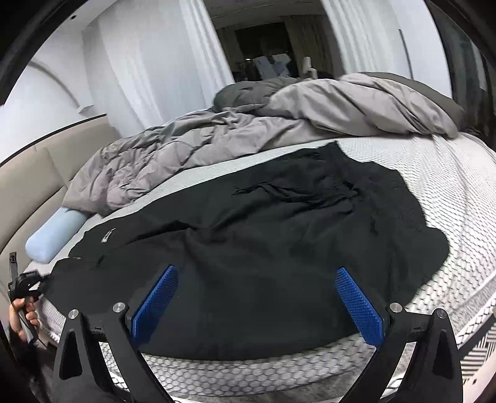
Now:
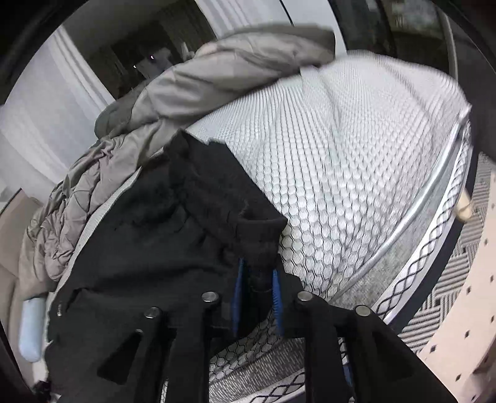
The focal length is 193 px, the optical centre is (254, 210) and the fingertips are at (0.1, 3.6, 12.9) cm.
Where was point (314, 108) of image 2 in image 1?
[451, 177]
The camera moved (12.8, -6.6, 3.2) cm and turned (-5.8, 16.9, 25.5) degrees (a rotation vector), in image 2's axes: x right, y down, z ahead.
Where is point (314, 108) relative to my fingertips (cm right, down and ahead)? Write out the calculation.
Same point in image 1: (451, 177)
Lens distortion: too large to triangulate
Estimated depth ≈ 23.7 cm
Right of the camera ≈ 8.5 cm
Down from the camera ≈ -14.6 cm
From the fingertips = (right, down, depth) - fingertips = (8.5, -14.6, 23.7) - (0.1, 3.6, 12.9) = (8.4, -18.2, 10.8) cm
Between the fingers? no
